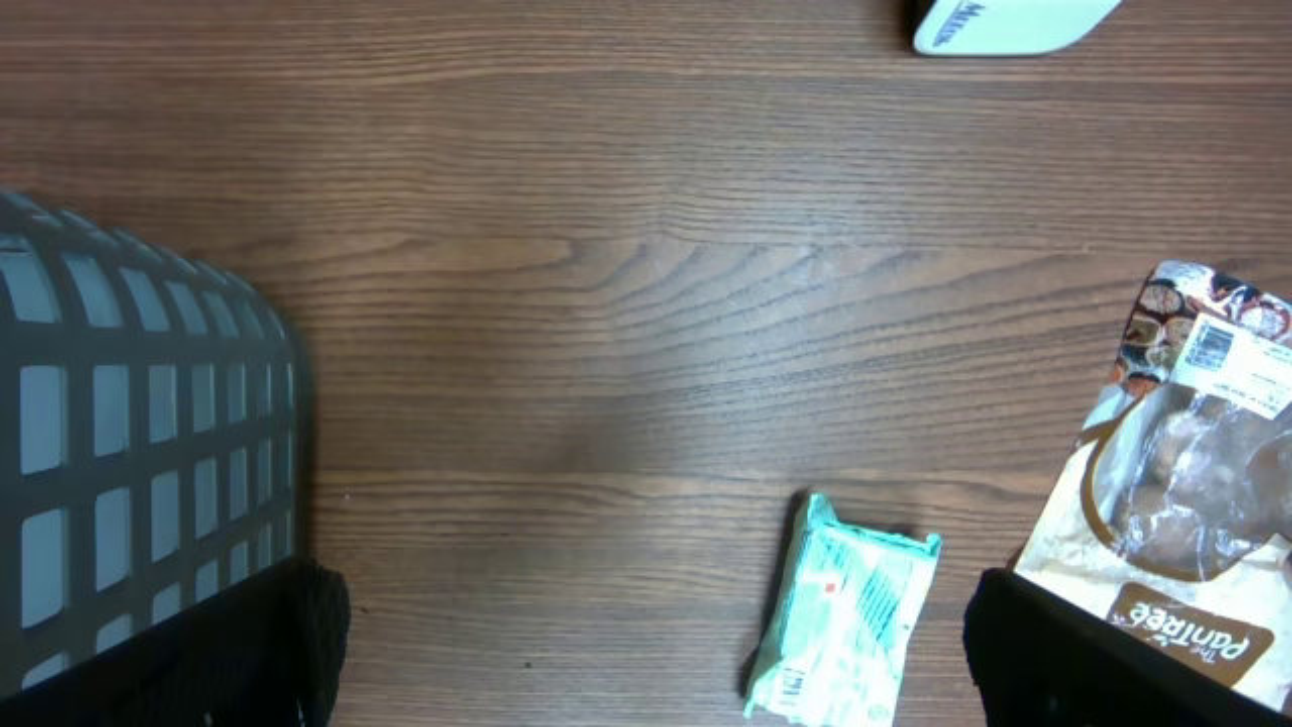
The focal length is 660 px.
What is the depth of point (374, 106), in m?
0.339
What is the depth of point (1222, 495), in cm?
36.2
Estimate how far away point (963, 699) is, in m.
0.360
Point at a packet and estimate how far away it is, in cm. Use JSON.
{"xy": [858, 572], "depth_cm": 32.5}
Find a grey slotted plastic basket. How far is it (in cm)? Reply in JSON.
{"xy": [150, 352], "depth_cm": 19.4}
